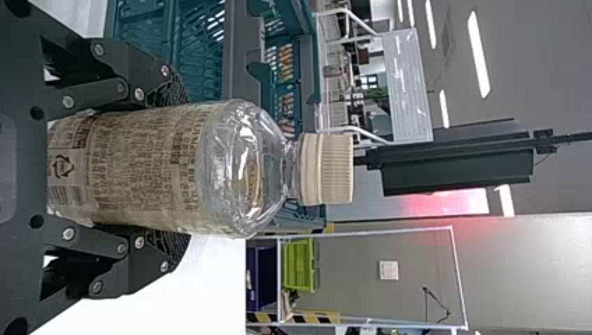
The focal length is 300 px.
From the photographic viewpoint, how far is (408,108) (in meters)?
1.62

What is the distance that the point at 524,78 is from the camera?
3.38 m

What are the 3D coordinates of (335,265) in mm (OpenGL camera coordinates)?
(262, -741, -2248)

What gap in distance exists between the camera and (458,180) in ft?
5.05

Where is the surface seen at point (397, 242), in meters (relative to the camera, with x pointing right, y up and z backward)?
(0.693, -0.545, -2.169)

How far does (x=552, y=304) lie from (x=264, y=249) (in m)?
1.81

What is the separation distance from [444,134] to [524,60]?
273.8 centimetres

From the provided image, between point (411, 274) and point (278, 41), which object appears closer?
point (278, 41)

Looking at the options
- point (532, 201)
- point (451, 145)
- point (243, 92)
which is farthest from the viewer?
point (532, 201)

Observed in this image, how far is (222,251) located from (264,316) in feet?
5.55

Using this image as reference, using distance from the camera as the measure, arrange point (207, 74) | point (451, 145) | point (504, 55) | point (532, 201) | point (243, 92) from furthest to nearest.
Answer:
point (504, 55), point (532, 201), point (451, 145), point (207, 74), point (243, 92)

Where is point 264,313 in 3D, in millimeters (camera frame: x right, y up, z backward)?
(-253, -1037, -2126)

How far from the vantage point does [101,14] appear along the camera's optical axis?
365 millimetres

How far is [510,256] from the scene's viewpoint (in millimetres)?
1959

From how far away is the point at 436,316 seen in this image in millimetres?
1991

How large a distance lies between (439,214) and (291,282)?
3.759 feet

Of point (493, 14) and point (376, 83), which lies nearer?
point (493, 14)

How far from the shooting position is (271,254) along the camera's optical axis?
2095 millimetres

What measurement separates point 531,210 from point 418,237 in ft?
4.97

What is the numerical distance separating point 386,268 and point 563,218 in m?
1.17

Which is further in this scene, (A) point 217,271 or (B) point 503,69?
(B) point 503,69

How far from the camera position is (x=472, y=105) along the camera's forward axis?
14.722 feet

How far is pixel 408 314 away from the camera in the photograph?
2038 mm
